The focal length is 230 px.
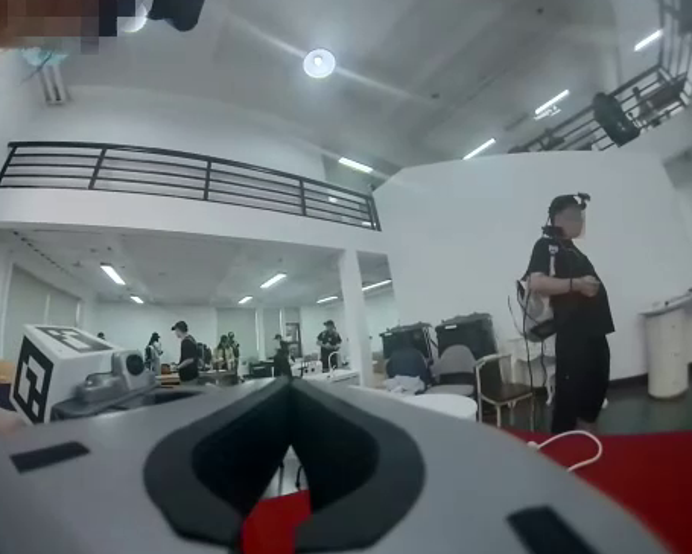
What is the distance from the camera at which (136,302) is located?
13.796 feet

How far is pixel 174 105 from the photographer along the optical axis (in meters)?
2.441

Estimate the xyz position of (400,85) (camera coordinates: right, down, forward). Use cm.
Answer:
(110.3, -334.2, 339.7)

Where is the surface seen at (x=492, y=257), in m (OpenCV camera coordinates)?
(1.685, -0.204, 2.507)

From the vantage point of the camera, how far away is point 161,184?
2.105m

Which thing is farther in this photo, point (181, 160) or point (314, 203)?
point (314, 203)

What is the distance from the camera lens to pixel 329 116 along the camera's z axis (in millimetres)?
3671

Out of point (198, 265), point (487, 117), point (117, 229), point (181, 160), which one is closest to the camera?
point (117, 229)

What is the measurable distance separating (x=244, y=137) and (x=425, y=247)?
3220 mm

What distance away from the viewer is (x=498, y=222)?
2.479 metres

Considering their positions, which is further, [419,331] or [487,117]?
[487,117]

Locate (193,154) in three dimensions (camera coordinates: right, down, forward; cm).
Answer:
(-197.8, -165.9, 241.2)

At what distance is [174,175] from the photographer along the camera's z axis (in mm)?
2220

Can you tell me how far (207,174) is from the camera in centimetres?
247.9

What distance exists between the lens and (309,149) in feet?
12.561

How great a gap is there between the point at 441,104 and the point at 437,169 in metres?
2.087

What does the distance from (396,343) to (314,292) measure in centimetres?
303.2

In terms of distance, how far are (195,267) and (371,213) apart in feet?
10.284

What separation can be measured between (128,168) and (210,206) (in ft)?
4.051

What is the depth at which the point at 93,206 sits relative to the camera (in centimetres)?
147.9

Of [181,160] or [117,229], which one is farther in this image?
[181,160]

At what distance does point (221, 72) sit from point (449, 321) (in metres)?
4.477

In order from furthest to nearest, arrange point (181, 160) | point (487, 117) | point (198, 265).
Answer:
1. point (487, 117)
2. point (198, 265)
3. point (181, 160)
